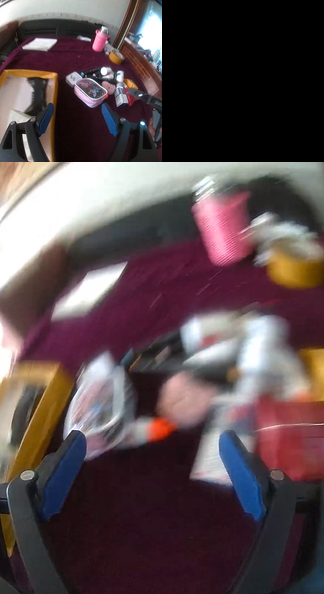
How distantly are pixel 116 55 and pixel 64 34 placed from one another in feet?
3.464

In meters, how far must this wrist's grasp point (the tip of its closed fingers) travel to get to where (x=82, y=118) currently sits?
0.105

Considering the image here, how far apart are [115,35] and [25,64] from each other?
1936 mm

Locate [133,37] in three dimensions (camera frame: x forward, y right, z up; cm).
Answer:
(89.9, 88.4, 73.1)

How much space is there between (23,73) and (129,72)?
1.972 feet

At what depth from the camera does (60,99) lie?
0.228 m

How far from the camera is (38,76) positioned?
0.232m

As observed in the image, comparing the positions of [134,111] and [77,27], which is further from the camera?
[77,27]

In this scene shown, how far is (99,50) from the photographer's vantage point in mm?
511

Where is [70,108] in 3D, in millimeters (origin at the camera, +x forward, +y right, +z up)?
(216, -32, -83)

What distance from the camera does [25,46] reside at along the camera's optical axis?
0.359 m

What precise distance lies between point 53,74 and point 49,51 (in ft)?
0.721

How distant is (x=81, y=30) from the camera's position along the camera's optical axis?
1.167 metres

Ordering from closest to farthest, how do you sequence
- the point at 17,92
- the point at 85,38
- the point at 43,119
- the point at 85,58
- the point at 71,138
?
the point at 43,119, the point at 71,138, the point at 17,92, the point at 85,58, the point at 85,38

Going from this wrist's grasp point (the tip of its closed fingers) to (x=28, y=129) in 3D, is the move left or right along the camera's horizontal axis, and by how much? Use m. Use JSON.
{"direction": "left", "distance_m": 0.043}

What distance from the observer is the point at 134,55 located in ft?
3.122

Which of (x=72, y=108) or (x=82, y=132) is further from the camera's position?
(x=72, y=108)

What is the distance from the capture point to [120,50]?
127.8 centimetres

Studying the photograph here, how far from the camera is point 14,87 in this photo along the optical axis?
0.188 metres

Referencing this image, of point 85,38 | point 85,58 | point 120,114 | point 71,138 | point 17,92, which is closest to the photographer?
point 71,138

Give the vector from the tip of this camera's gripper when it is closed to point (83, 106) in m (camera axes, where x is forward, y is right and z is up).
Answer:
(0.103, 0.015, -0.041)

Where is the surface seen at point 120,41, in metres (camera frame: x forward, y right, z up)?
(1.371, 0.871, 0.868)

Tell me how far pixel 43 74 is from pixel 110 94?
0.815 ft

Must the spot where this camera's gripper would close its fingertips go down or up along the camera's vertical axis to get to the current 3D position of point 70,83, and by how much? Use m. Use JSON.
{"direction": "up", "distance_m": 0.031}

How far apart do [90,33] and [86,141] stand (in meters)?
1.510

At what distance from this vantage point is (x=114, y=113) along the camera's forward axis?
83 mm

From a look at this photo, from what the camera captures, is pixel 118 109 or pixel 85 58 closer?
pixel 118 109
